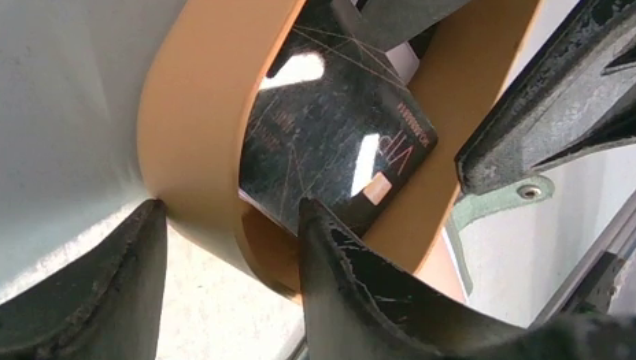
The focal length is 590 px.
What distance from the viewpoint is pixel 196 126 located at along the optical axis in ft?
0.41

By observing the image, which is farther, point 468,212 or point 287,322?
point 468,212

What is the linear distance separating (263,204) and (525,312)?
0.35 m

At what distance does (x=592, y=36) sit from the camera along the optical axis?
4.51 inches

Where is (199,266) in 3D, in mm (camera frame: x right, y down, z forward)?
(-37, 26, 178)

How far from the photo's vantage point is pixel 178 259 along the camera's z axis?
0.17 metres

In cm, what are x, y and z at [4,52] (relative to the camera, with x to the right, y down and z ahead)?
(-6.6, -2.7, 11.5)

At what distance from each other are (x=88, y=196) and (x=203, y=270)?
0.165 feet

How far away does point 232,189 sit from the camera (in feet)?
0.41

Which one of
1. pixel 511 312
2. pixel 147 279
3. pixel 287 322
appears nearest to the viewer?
pixel 147 279

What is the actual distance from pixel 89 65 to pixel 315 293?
7.4 centimetres

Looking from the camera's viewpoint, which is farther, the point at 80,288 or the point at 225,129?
the point at 225,129

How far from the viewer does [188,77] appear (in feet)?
0.42

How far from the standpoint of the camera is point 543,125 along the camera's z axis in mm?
128

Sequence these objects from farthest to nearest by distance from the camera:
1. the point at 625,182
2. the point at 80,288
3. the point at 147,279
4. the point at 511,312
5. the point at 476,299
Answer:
1. the point at 625,182
2. the point at 511,312
3. the point at 476,299
4. the point at 147,279
5. the point at 80,288

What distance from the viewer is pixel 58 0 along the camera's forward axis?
121mm

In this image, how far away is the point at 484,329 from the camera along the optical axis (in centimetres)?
7.4

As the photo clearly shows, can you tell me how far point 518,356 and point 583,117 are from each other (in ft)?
0.34

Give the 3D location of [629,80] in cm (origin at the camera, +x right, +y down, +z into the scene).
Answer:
(6.3, -2.1, 12.8)

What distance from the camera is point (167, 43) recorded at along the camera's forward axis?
0.14 meters

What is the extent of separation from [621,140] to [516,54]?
2.80 inches

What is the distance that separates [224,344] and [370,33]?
11.1 cm
